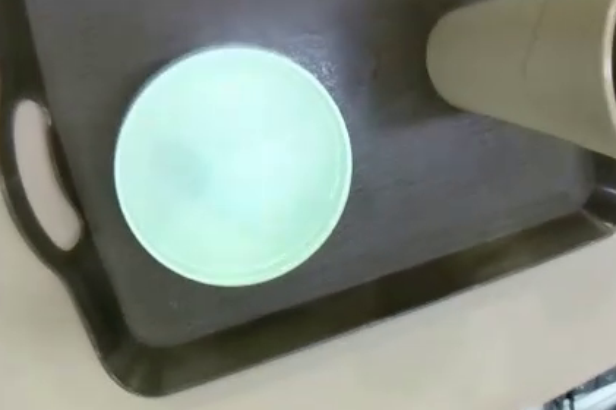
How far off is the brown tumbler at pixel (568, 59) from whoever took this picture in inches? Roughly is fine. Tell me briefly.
The brown tumbler at pixel (568, 59) has a depth from the camera of 7 inches.

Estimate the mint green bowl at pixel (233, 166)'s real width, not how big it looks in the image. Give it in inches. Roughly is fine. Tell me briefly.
The true width of the mint green bowl at pixel (233, 166) is 5 inches.

